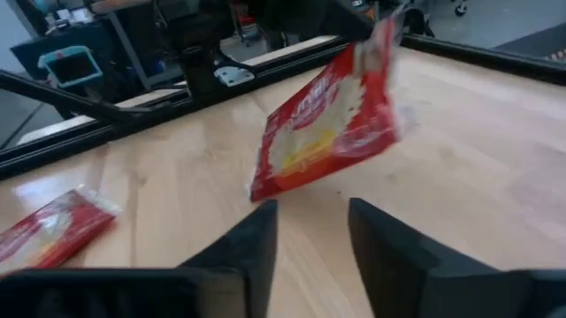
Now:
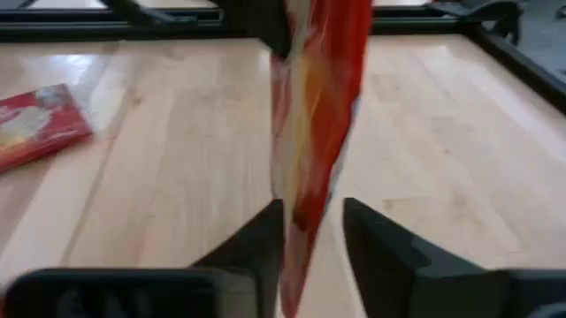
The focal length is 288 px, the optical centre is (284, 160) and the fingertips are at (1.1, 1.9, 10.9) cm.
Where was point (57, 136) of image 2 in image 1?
[83, 230]
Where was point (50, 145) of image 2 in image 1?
[79, 239]
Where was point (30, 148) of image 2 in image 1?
[61, 248]
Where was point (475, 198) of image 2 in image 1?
[456, 147]
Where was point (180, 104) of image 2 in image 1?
[181, 170]
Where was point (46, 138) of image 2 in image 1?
[73, 235]
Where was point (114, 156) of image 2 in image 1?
[140, 230]
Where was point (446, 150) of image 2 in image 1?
[417, 124]
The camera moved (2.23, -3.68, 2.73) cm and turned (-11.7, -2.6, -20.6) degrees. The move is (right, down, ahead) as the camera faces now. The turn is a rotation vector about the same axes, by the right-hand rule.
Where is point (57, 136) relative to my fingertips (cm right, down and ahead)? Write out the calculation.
In image 1: (83, 230)
Lens distortion: small
Corrected for the turn = (83, 230) rotated by (11.7, 2.6, 20.6) degrees = (101, 100)
Disparity in x = 101 - 57 = 44 px
Pixels from centre = 101 - 284 = -183 px
Depth = (focal length * move right - pixels from centre * move ahead) / disparity = (288 * 2.23 - (-183) * 2.73) / 44 = (642.24 - (-499.59)) / 44 = 1141.83 / 44 = 26.0 cm
Right of the camera: about -20.7 cm
Down from the camera: about -2.2 cm
From the fingertips = (right, down, depth) - fingertips = (-20.7, -2.2, 26.0) - (1.1, 1.9, 10.9) = (-21.8, -4.1, 15.1) cm
Would closing now pinch that exact spot? no
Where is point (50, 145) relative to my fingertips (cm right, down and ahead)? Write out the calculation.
In image 1: (79, 239)
Lens distortion: small
Corrected for the turn = (79, 239) rotated by (11.7, 2.6, 20.6) degrees = (96, 107)
Disparity in x = 96 - 50 = 46 px
Pixels from centre = 96 - 284 = -188 px
Depth = (focal length * move right - pixels from centre * move ahead) / disparity = (288 * 2.23 - (-188) * 2.73) / 46 = (642.24 - (-513.24)) / 46 = 1155.48 / 46 = 25.1 cm
Right of the camera: about -20.6 cm
Down from the camera: about -1.4 cm
From the fingertips = (right, down, depth) - fingertips = (-20.6, -1.4, 25.1) - (1.1, 1.9, 10.9) = (-21.7, -3.3, 14.2) cm
Would closing now pinch that exact spot? no
